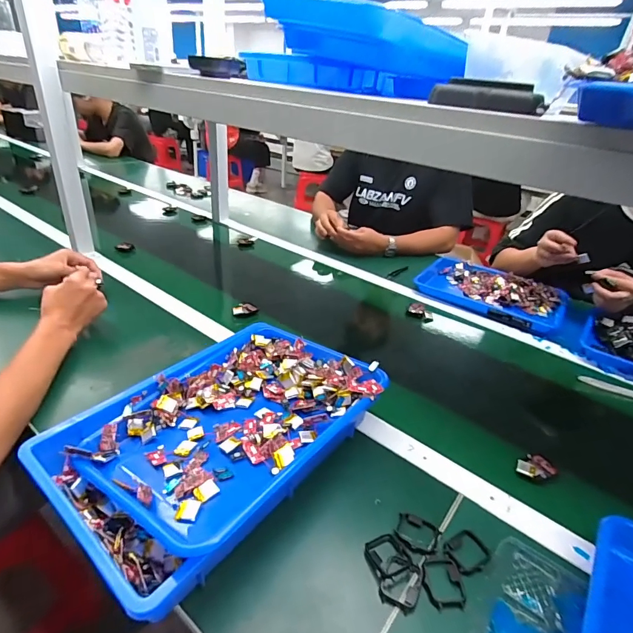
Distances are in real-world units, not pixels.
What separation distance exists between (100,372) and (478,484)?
566 mm

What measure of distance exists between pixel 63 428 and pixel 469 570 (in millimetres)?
467

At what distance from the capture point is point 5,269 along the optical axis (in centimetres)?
75.6

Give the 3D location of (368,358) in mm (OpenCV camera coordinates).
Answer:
(187, 150, 1436)

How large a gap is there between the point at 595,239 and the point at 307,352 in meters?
0.743

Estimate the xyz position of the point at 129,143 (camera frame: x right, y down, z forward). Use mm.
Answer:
(-958, -887, 2067)

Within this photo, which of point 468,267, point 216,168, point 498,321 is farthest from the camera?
point 216,168

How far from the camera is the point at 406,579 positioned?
401 mm

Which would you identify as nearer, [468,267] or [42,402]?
[42,402]

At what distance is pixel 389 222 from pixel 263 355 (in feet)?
2.562

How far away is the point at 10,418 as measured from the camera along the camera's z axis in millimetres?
502

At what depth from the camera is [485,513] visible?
1.537 feet

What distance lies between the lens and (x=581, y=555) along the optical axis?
0.431m

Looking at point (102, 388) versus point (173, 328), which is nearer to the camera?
point (102, 388)

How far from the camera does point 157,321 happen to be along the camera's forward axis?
73.1cm

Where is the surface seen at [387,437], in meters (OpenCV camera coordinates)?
(0.097, 0.167, 0.556)

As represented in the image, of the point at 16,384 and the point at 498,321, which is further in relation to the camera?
the point at 498,321

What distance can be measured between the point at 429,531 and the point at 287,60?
2.311ft

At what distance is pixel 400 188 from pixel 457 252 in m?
0.982

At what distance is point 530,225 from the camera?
982 mm

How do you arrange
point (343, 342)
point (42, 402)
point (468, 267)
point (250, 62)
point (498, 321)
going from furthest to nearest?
1. point (343, 342)
2. point (468, 267)
3. point (498, 321)
4. point (250, 62)
5. point (42, 402)

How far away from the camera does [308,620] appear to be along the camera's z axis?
1.246ft

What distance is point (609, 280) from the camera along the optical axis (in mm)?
743
